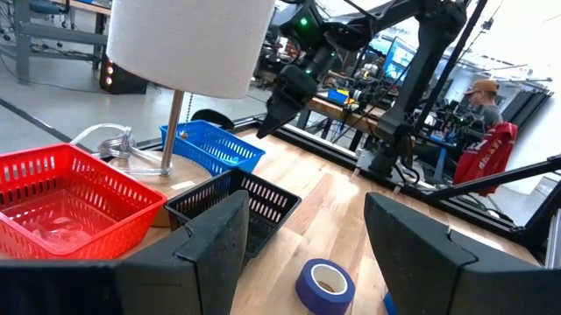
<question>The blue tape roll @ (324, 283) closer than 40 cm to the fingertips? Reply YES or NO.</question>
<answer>YES</answer>
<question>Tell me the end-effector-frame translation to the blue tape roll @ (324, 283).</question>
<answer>3.8 cm right, then 19.2 cm down, then 16.5 cm forward</answer>
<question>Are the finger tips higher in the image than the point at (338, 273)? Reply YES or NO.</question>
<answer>YES</answer>
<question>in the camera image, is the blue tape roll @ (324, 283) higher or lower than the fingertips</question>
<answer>lower</answer>
